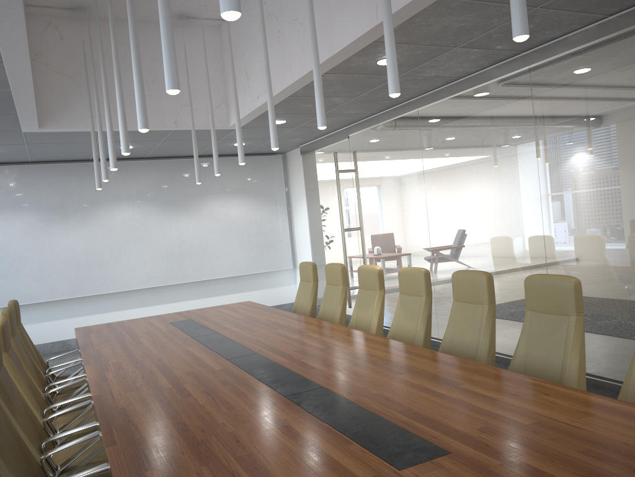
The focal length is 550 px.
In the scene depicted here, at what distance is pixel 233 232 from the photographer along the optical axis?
11.5m

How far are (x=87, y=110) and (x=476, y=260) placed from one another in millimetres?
5554

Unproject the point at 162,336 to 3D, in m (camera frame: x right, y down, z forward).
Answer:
(-1.61, 1.01, 5.71)

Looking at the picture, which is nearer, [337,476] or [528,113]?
[337,476]

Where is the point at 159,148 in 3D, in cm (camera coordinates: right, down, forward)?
(-281, -161, 978)

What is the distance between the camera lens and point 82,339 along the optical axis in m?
6.00

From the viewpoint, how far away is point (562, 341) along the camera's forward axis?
361cm

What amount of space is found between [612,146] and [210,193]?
310 inches

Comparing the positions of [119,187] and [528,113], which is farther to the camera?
[119,187]

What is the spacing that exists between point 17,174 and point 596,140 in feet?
30.1

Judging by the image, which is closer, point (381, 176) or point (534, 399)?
point (534, 399)

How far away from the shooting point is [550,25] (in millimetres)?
5038

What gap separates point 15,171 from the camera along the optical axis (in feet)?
32.0

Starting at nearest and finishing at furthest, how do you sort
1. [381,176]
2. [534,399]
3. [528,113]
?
[534,399] < [528,113] < [381,176]

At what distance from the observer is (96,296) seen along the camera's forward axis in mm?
10483

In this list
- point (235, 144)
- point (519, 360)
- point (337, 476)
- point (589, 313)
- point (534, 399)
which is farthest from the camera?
point (235, 144)

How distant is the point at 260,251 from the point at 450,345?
753 centimetres

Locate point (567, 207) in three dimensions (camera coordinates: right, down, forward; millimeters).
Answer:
(2554, -314, 5628)

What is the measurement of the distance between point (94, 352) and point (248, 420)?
286 cm

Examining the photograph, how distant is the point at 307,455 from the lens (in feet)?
7.95

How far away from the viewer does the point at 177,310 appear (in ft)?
36.5

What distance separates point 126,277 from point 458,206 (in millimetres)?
6559

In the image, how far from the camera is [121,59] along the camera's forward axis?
770cm
